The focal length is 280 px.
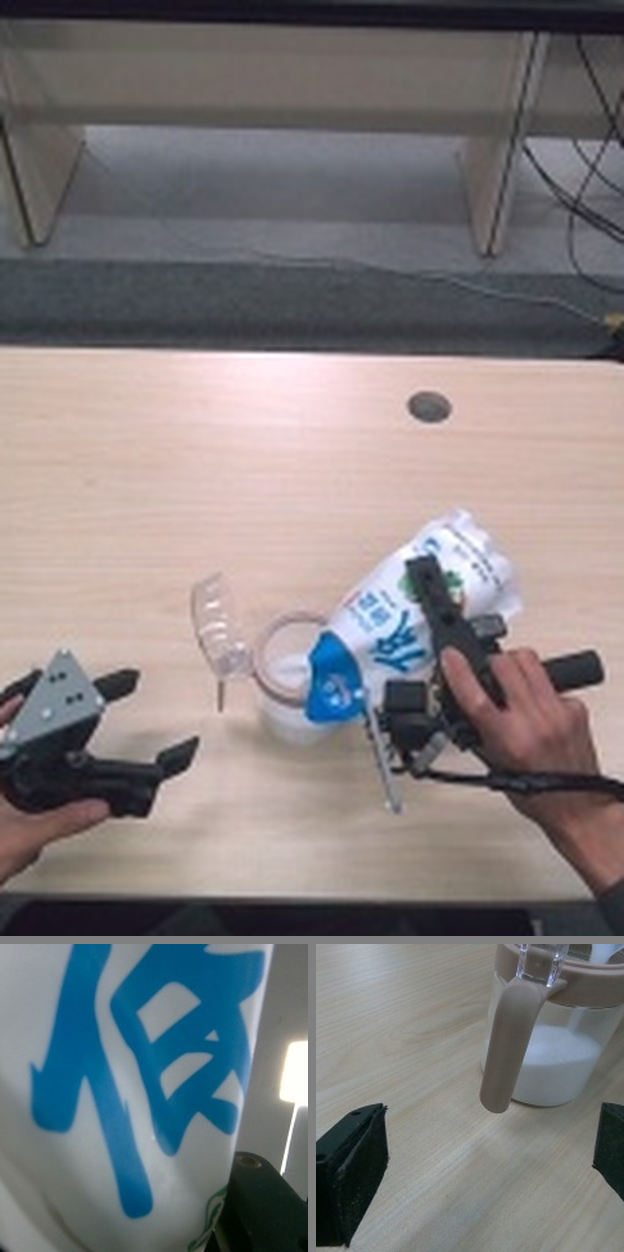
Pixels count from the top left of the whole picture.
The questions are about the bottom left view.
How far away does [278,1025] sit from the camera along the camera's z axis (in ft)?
6.726

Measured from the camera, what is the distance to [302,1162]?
86.04 inches

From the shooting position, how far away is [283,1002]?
2.025m

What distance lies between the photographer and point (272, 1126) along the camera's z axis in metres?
2.164

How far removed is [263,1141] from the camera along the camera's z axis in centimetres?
219.0

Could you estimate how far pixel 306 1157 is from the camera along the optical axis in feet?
7.125

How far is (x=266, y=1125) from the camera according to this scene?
7.110 feet

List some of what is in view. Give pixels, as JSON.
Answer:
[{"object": "bag", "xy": [96, 1072]}]

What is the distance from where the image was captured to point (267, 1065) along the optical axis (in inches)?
82.81
